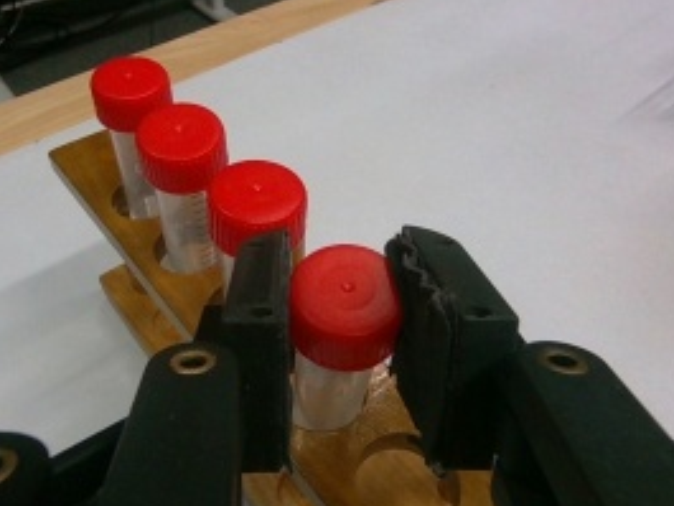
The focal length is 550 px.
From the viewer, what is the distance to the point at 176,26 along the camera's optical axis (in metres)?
1.756

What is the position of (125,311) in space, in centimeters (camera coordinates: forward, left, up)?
(23.0, 9.1, -2.5)

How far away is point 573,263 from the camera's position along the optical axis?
0.937 feet

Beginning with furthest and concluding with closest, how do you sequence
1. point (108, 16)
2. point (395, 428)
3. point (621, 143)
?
point (108, 16) → point (621, 143) → point (395, 428)

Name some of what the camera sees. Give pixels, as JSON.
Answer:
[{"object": "clear plastic tube", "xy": [344, 316]}]

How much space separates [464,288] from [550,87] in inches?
14.41

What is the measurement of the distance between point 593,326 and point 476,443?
20.3cm

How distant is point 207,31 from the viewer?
0.488m

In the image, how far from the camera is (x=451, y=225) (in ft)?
0.988

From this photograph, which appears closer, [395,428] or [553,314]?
[395,428]

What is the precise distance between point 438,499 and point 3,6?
2137mm

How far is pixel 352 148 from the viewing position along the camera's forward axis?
1.126 ft

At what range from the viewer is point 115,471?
51 millimetres

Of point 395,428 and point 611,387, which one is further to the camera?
point 395,428

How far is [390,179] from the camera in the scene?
12.78 inches

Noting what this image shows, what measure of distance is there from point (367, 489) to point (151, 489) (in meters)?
0.065

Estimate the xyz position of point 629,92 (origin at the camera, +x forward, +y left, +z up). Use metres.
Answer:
(0.400, -0.202, 0.111)

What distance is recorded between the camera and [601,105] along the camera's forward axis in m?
0.387
